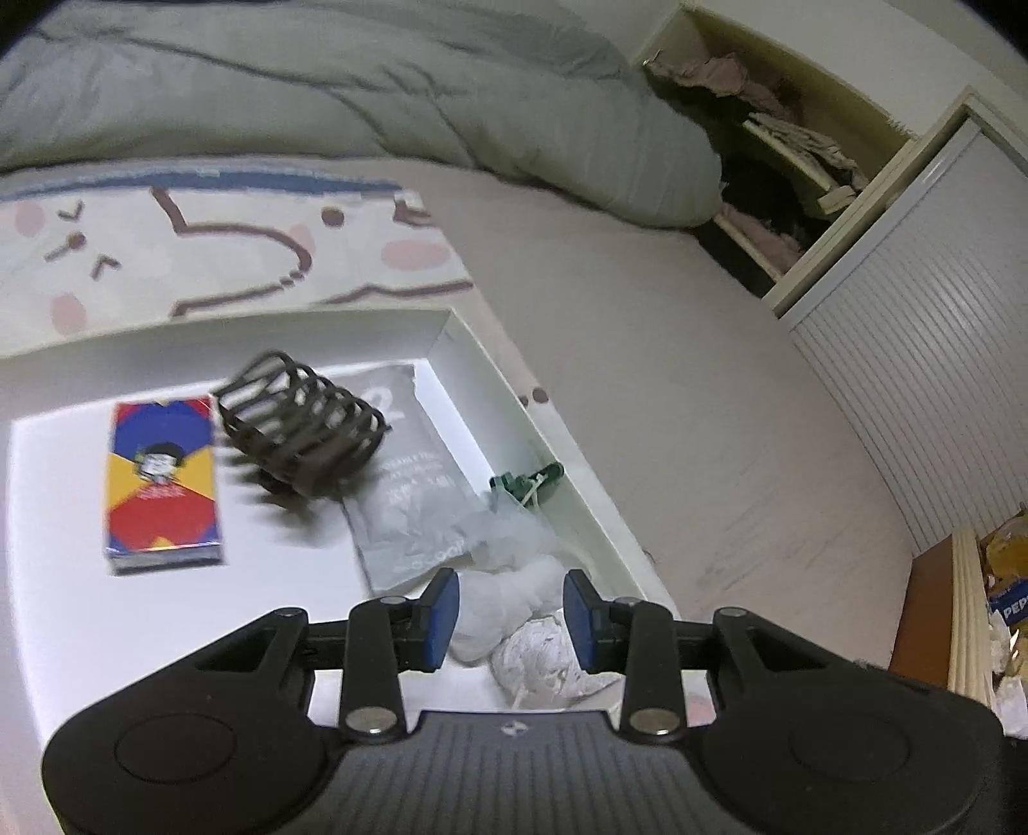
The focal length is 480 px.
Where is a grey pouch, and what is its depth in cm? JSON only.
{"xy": [408, 503], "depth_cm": 24.7}
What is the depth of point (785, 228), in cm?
101.2
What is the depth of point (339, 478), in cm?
22.7
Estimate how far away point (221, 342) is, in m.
0.236
